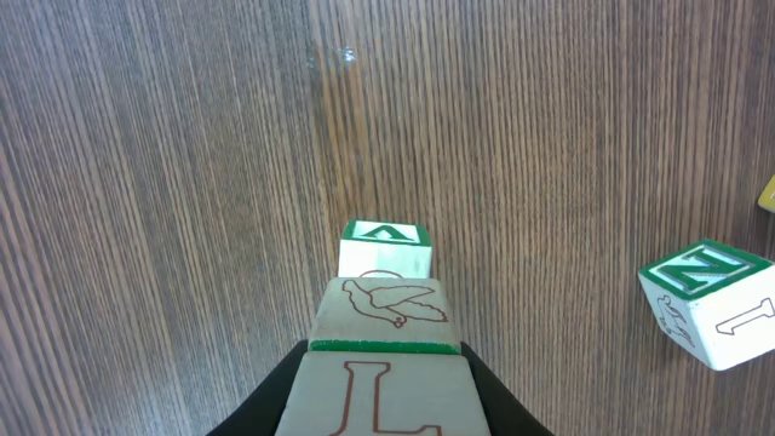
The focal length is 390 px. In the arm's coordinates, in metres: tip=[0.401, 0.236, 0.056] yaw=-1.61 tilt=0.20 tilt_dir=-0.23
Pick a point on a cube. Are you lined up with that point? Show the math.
Cube: pixel (709, 285)
Going straight down, the gripper lands at: (378, 266)
Offset right in the picture ≈ 0.112 m
Offset up in the picture ≈ 0.002 m
Picture right, in the arm's axes = (cos(yaw), sin(yaw)) = (cos(-1.61), sin(-1.61)) = (-0.039, -0.999)
Picture up, in the arm's axes = (-sin(yaw), cos(yaw)) = (0.999, -0.039)
Move = offset right × picture right + offset up × picture up = 0.112 × (-0.039, -0.999) + 0.002 × (0.999, -0.039) = (-0.002, -0.112) m
Target = tip + move = (0.401, 0.236) + (-0.002, -0.112) = (0.399, 0.124) m
Distance to move = √((-0.002)² + (-0.112)²) = 0.112 m
Lined up (within 0.02 m)? 0.112 ≥ 0.02, so no
